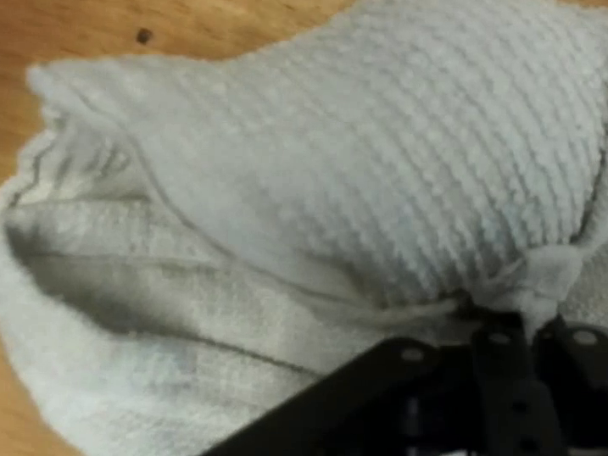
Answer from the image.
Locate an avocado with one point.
I don't see the avocado anywhere in the frame.
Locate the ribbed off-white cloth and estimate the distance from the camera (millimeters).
[399, 156], 129 mm
